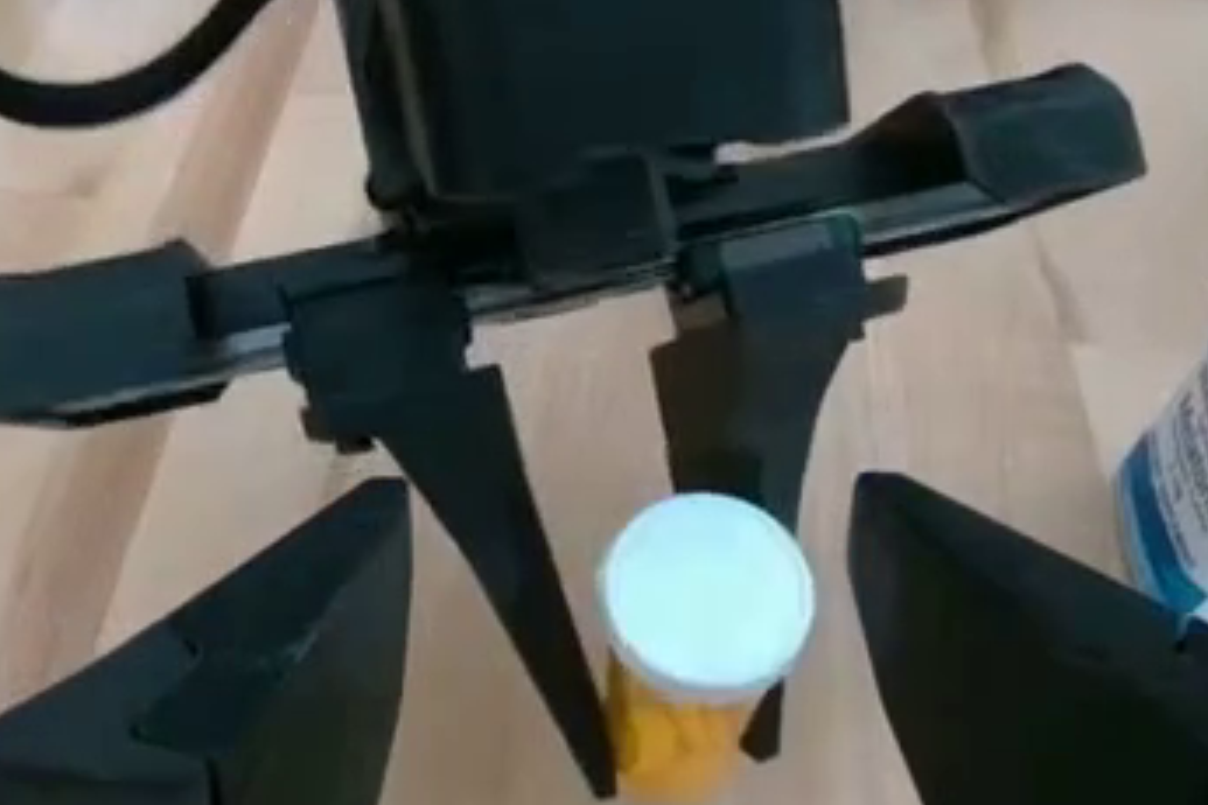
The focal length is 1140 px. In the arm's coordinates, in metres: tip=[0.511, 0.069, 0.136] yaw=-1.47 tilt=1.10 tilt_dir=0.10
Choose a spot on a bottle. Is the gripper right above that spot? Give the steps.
Bottle: at (698, 642)
Spot straight below the gripper: (612, 678)
Error right in the image ≈ 0.010 m
Error up in the image ≈ 0.004 m
Image right, in the arm's axes = (cos(yaw), sin(yaw)) = (cos(-1.47), sin(-1.47)) = (0.101, -0.995)
Image up, in the arm's axes = (-sin(yaw), cos(yaw)) = (0.995, 0.101)
Move = error right · image right + error up · image up = 0.010 · (0.101, -0.995) + 0.004 · (0.995, 0.101) = (0.005, -0.010) m
Target = tip + move = (0.511, 0.069) + (0.005, -0.010) = (0.516, 0.059) m
Distance to move = √(0.005² + (-0.010)²) = 0.011 m
Lined up (within 0.02 m)? 0.011 < 0.02, so yes
